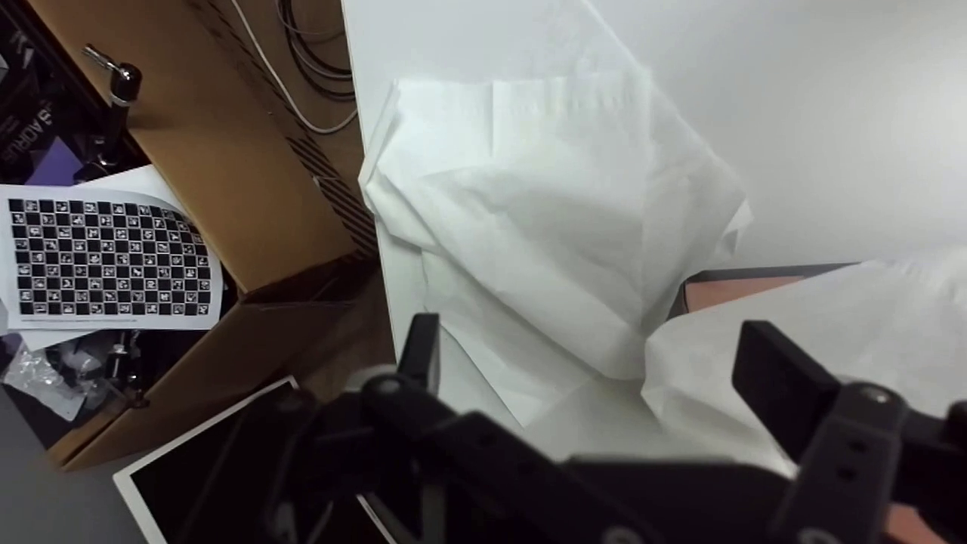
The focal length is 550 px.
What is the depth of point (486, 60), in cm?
37.5
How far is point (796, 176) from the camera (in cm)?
32.7
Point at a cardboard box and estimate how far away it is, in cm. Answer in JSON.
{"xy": [220, 128], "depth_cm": 92.5}
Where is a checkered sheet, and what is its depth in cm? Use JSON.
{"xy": [112, 257], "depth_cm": 83.0}
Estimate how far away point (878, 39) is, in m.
0.304
